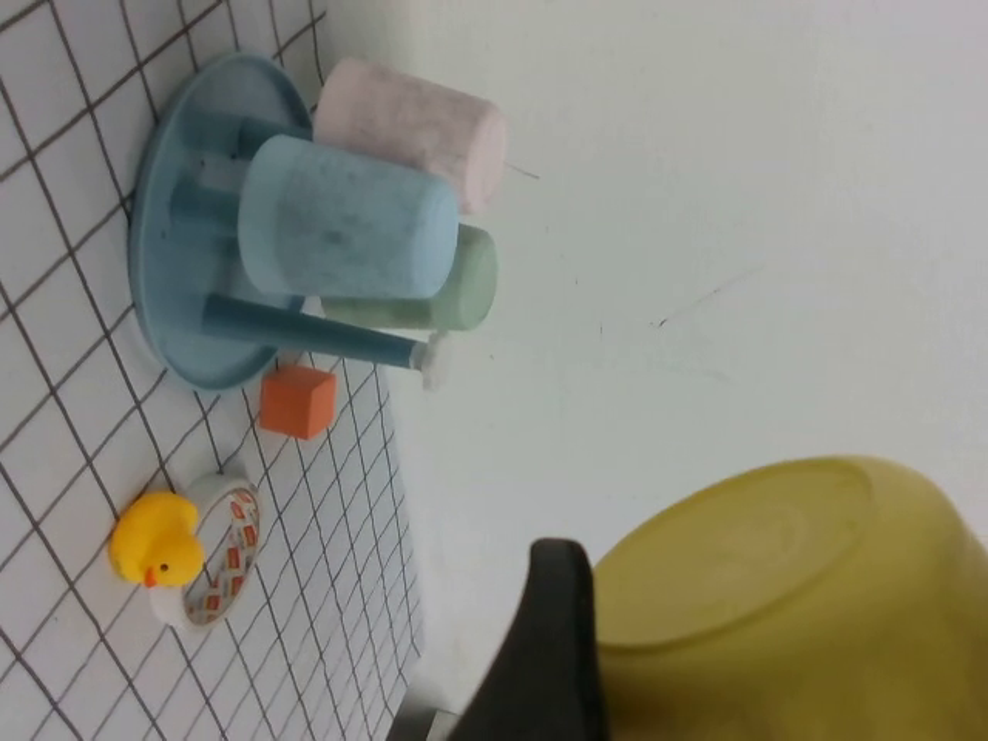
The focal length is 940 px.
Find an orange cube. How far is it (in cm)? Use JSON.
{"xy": [297, 402], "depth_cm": 55.9}
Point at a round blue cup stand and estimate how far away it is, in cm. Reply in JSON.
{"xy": [162, 232], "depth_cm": 43.3}
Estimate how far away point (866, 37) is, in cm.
51.7
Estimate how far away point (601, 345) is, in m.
0.693
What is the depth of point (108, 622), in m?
0.456
